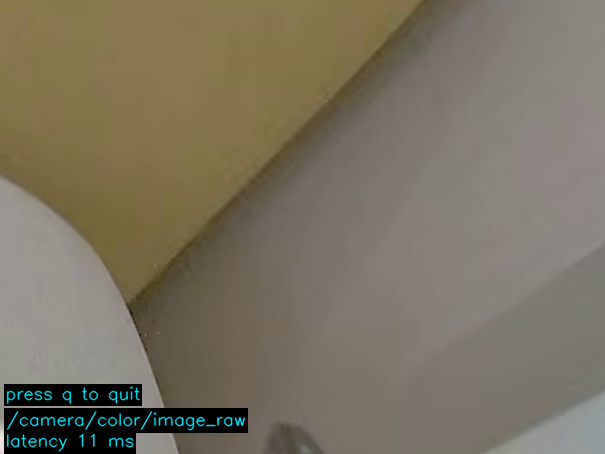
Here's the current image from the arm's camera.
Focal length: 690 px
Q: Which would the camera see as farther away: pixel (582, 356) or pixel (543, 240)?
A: pixel (582, 356)
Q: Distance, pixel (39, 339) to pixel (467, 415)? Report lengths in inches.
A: 15.0
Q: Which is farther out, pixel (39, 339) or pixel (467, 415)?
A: pixel (467, 415)
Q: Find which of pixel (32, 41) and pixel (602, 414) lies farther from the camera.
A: pixel (602, 414)
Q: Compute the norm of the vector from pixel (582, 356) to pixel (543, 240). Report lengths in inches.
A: 5.3
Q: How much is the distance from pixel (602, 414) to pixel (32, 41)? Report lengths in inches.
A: 20.0
